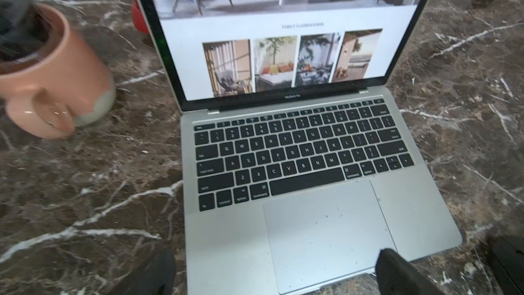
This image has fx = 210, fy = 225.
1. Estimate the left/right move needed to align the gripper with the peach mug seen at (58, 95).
That's 20.9 cm to the left.
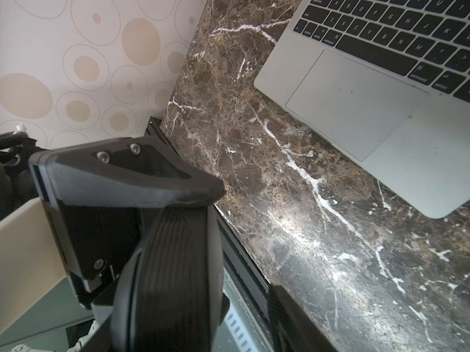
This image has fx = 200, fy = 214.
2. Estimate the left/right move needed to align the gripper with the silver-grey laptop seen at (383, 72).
That's 20.3 cm to the right.
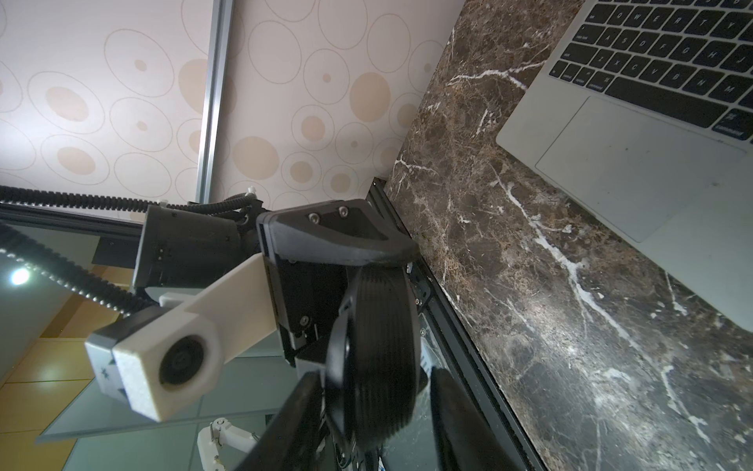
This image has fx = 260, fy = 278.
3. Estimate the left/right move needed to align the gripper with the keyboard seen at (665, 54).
That's 25.9 cm to the right.
